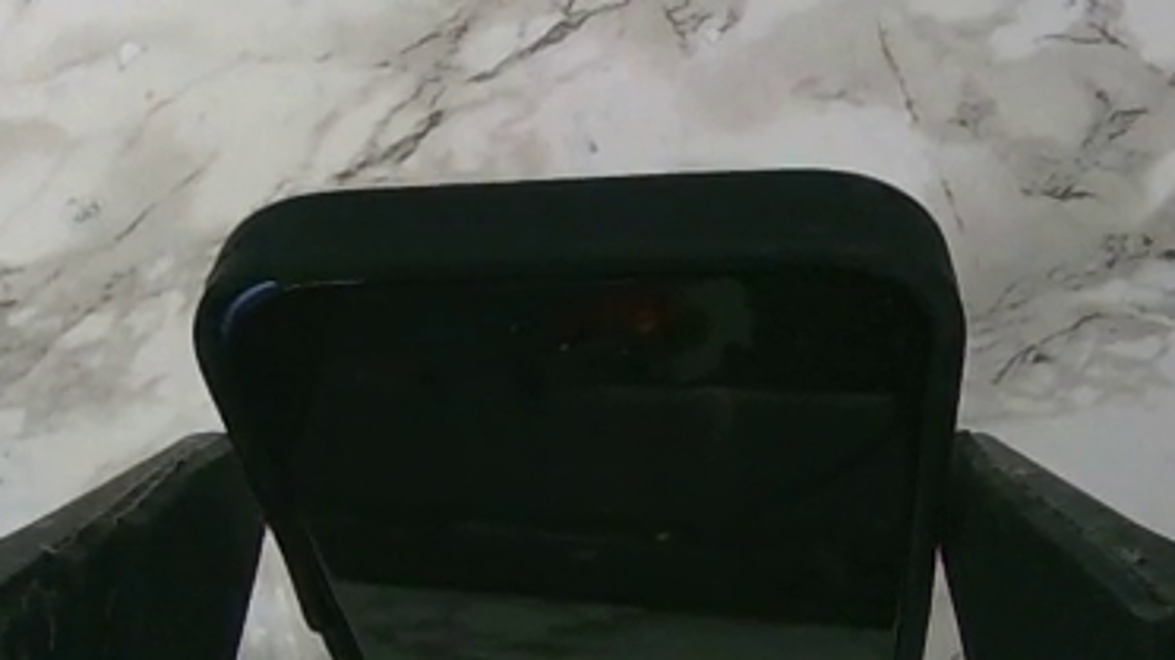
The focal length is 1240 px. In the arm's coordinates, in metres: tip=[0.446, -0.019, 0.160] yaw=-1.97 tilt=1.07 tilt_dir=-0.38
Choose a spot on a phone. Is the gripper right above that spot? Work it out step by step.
Phone: at (589, 446)
Spot straight below the gripper: (589, 468)
Error right in the picture ≈ 0.001 m
Error up in the picture ≈ 0.000 m
Picture right, in the arm's axes = (cos(yaw), sin(yaw)) = (cos(-1.97), sin(-1.97)) = (-0.389, -0.921)
Picture up, in the arm's axes = (-sin(yaw), cos(yaw)) = (0.921, -0.389)
Move = error right × picture right + error up × picture up = 0.001 × (-0.389, -0.921) + 0.000 × (0.921, -0.389) = (0.000, -0.001) m
Target = tip + move = (0.446, -0.019) + (0.000, -0.001) = (0.446, -0.020) m
Distance to move = √(0.000² + (-0.001)²) = 0.001 m
Lined up (within 0.02 m)? 0.001 < 0.02, so yes
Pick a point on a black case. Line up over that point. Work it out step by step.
Black case: at (724, 219)
Spot straight below the gripper: (589, 468)
Error right in the picture ≈ 0.015 m
Error up in the picture ≈ 0.019 m
Picture right, in the arm's axes = (cos(yaw), sin(yaw)) = (cos(-1.97), sin(-1.97)) = (-0.389, -0.921)
Picture up, in the arm's axes = (-sin(yaw), cos(yaw)) = (0.921, -0.389)
Move = error right × picture right + error up × picture up = 0.015 × (-0.389, -0.921) + 0.019 × (0.921, -0.389) = (0.012, -0.021) m
Target = tip + move = (0.446, -0.019) + (0.012, -0.021) = (0.458, -0.040) m
Distance to move = √(0.012² + (-0.021)²) = 0.024 m
Lined up already (within 0.02 m)? 0.024 ≥ 0.02, so no
